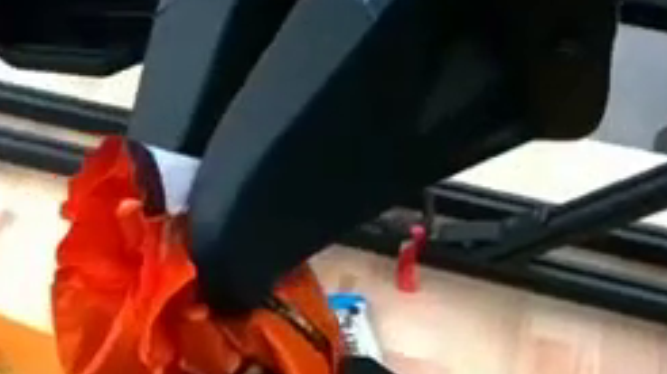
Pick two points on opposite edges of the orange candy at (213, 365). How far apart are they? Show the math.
Real span ~ 3.1 cm
Edge pixels: (65, 371), (336, 361)
Apparent span = sqrt((336 - 65)**2 + (371 - 361)**2) = 271 px
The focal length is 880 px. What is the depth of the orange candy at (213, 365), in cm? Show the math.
Depth = focal length * real span / apparent span = 880 * 3.1 / 271 = 10.1 cm
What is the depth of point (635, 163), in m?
0.694
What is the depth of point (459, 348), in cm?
58.0
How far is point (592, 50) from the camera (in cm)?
12.7
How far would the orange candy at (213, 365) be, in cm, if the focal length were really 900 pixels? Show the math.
Depth = focal length * real span / apparent span = 900 * 3.1 / 271 = 10.3 cm
